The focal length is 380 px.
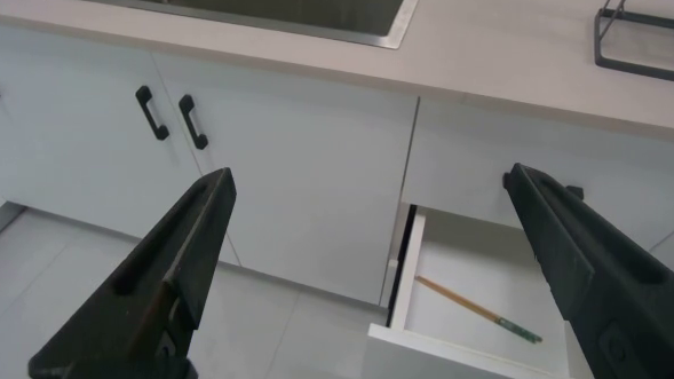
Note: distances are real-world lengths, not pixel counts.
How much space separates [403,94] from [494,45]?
140 millimetres

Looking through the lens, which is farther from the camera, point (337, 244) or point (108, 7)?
point (337, 244)

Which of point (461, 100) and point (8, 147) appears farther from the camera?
point (8, 147)

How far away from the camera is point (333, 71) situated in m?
0.411

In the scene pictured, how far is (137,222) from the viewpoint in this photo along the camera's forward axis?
907 mm

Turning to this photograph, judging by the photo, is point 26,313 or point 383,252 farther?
point 26,313

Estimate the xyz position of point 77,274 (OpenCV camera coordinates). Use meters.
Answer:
(-0.719, 0.235, 1.029)

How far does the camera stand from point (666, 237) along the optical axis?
46.3 cm

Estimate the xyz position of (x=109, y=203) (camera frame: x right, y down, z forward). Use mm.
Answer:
(-535, 32, 877)

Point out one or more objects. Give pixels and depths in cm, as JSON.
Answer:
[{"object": "wooden chopstick", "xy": [477, 308], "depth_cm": 65.7}, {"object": "open drawer", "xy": [473, 260], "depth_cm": 71.8}]

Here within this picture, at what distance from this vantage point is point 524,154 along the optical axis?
1.420 ft

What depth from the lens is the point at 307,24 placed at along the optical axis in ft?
1.555

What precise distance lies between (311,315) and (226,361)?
0.767 feet

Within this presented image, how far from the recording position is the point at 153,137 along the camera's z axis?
635 millimetres

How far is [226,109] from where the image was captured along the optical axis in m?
0.529

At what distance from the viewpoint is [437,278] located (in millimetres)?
696

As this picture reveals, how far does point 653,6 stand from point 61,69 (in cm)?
93.4

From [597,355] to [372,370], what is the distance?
21.14 inches
